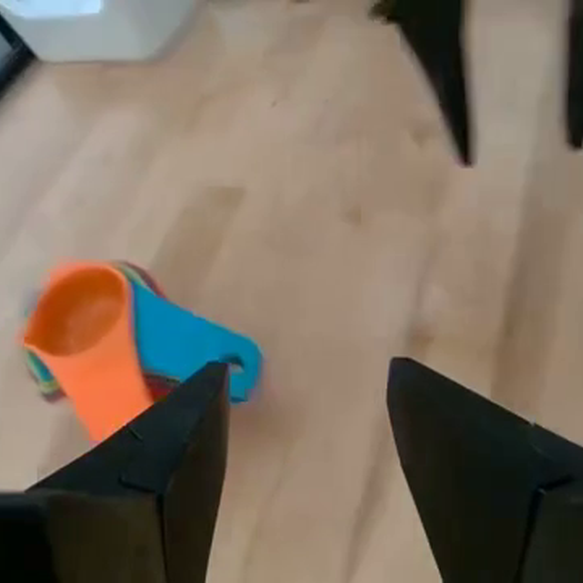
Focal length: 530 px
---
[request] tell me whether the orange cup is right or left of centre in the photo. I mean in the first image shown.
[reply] left
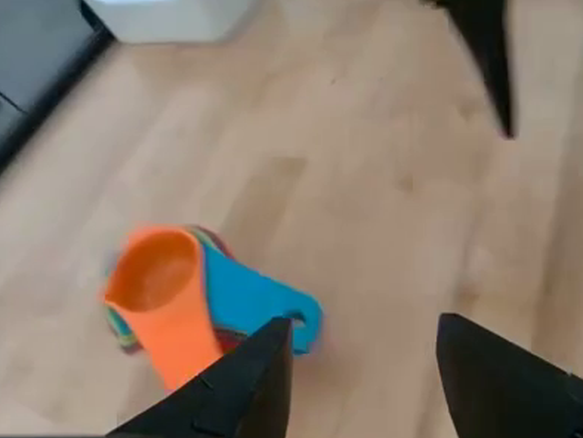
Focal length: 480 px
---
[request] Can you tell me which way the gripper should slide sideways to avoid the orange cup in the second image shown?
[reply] right
